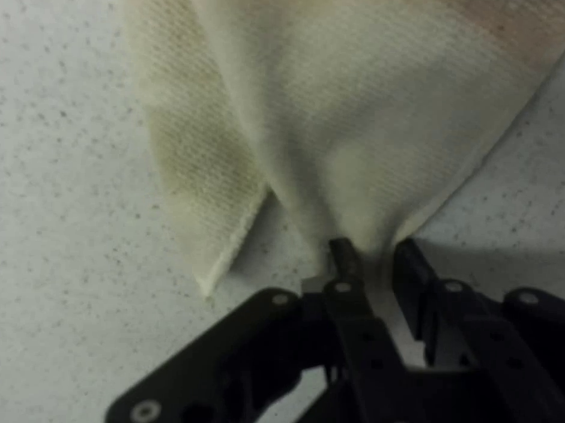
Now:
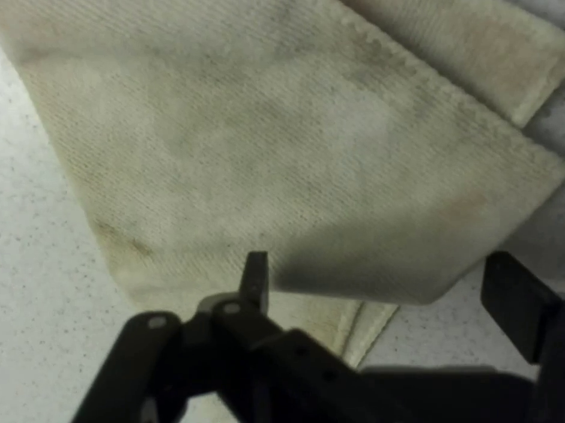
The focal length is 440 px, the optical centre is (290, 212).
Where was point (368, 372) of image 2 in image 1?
on the gripper
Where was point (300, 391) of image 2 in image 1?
on the gripper
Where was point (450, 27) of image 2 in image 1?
out of view
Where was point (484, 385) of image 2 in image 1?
on the gripper
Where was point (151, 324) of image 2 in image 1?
on the gripper
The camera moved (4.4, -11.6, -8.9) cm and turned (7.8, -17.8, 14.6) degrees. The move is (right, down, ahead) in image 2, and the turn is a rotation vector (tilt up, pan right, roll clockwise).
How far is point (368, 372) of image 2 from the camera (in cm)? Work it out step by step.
Same point in image 1: it moves with the camera, so can't triangulate
Estimated depth ≈ 9.7 cm
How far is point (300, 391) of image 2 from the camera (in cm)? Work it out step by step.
Same point in image 1: it moves with the camera, so can't triangulate
Estimated depth ≈ 8.4 cm
